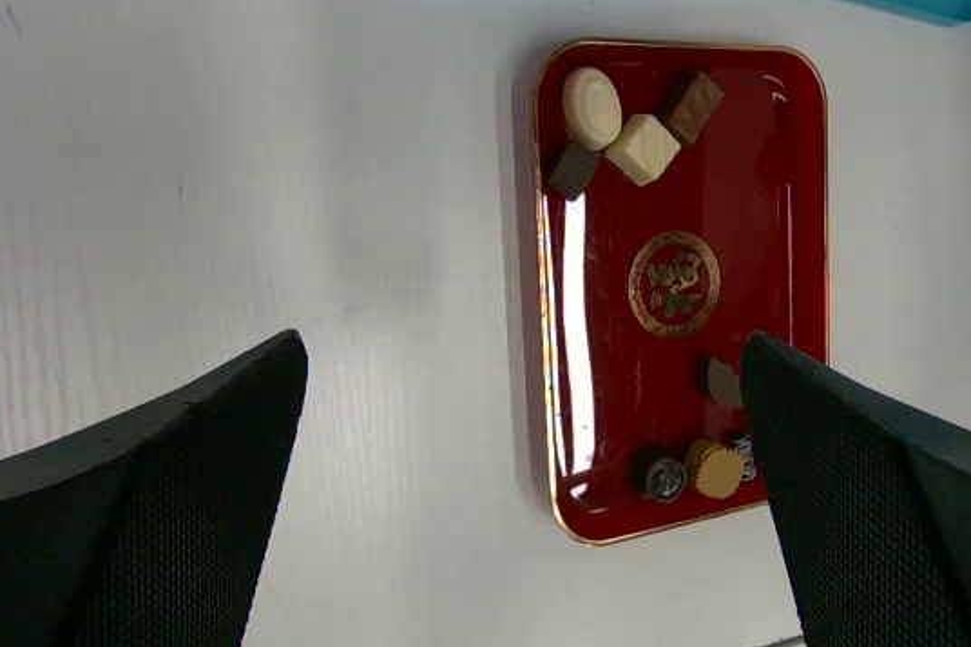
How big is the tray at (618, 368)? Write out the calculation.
Real span ≈ 24.0 cm
Edges: (679, 44), (685, 525)
Apparent span = √((685 − 679)² + (525 − 44)²) = 481 px
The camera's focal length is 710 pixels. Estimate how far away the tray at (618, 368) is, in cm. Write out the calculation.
Distance = focal length × real span ÷ apparent span = 710 × 24.0 ÷ 481 = 35.4 cm
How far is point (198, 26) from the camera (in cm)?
28.0
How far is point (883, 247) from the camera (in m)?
0.421
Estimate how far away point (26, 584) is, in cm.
6.6
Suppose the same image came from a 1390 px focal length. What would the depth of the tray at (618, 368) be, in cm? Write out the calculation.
Distance = focal length × real span ÷ apparent span = 1390 × 24.0 ÷ 481 = 69.4 cm
